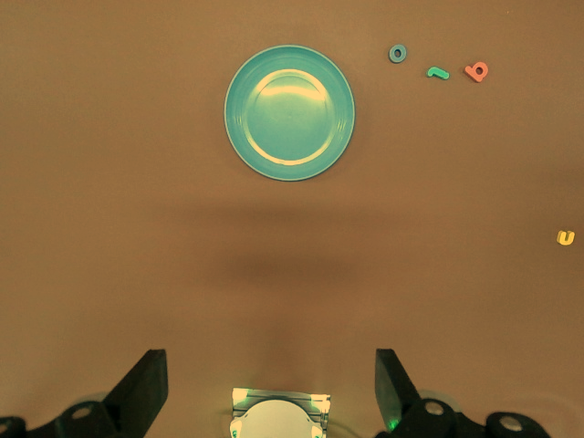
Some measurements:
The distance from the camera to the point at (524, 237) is 61.0 cm.
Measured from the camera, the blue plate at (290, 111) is 55.1 cm away.
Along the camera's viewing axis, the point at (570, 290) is 63.7 cm out.
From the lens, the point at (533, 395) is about 70.0 cm away.
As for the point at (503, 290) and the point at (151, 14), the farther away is the point at (503, 290).
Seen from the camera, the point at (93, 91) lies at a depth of 55.0 cm.
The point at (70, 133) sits 56.9 cm from the camera.
